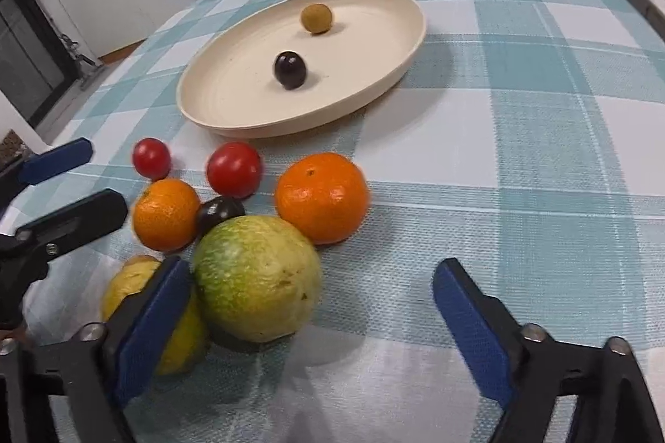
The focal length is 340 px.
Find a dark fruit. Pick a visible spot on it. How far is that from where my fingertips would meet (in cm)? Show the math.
Where the fingertips would meet: at (314, 267), depth ≈ 12.9 cm
Dark fruit: at (291, 69), depth ≈ 22.5 cm
Ahead = object depth - fingertip depth = 22.5 - 12.9 = 9.6 cm
Right of the fingertips ≈ -1.5 cm
Down from the fingertips ≈ -10.8 cm
Distance = √(ahead² + right² + down²) = √(9.6² + (-1.5)² + (-10.8)²) = 14.5 cm
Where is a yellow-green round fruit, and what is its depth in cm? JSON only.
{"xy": [189, 338], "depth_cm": 10.7}
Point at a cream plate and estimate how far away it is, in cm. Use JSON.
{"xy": [229, 91], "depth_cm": 26.6}
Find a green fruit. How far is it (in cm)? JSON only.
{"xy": [254, 266], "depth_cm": 10.3}
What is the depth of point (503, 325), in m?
0.07
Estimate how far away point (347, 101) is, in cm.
17.3
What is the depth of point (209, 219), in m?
0.16
